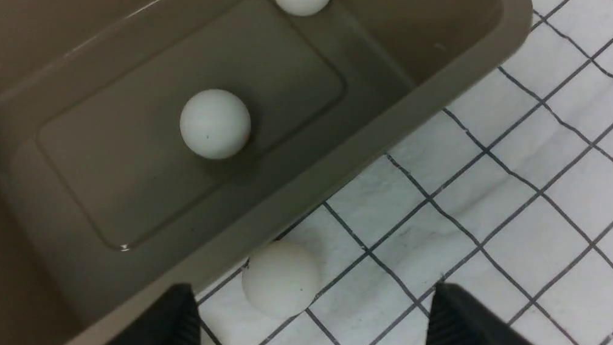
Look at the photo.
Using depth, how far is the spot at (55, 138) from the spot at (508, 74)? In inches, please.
11.0 inches
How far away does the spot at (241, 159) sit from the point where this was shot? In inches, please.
12.7 inches
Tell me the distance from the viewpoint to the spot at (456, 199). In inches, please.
12.4 inches
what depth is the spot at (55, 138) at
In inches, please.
12.9 inches
